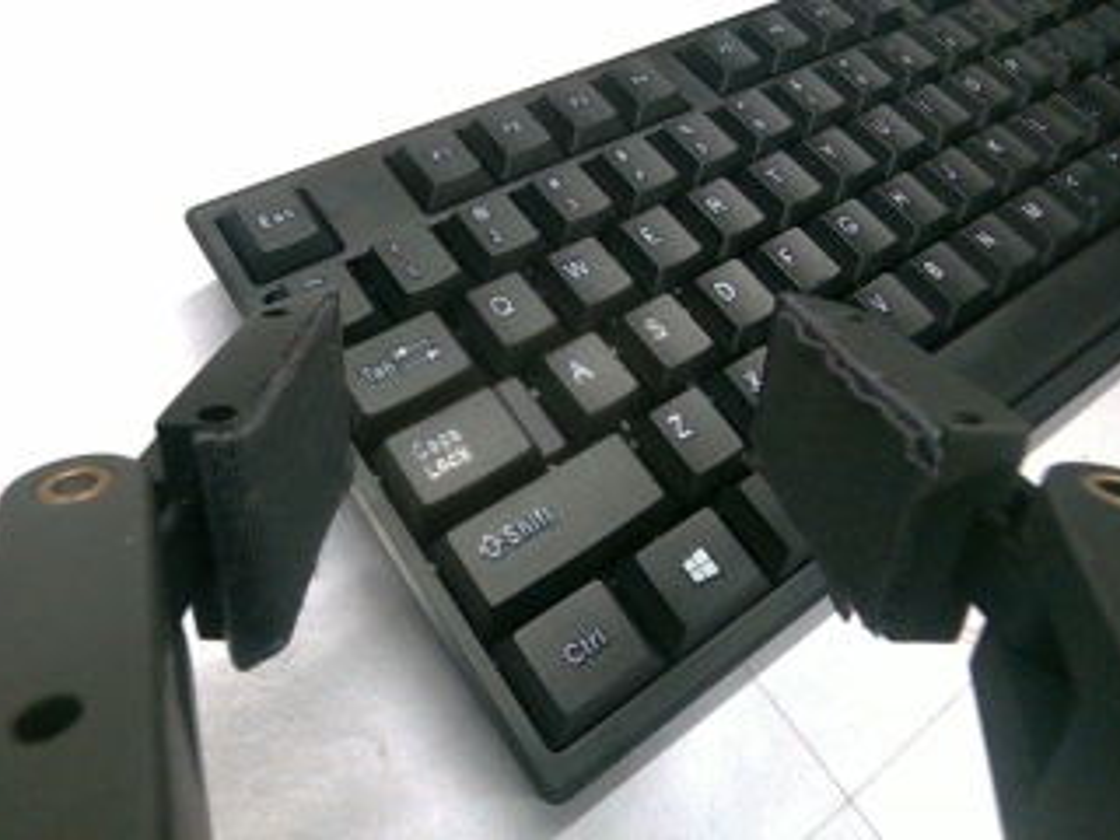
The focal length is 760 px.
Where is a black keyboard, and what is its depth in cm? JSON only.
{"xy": [953, 166], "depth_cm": 18.0}
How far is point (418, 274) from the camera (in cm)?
14.5
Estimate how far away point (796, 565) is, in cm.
12.9
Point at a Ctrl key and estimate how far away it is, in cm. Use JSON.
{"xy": [579, 659], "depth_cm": 11.4}
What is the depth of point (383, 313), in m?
0.143
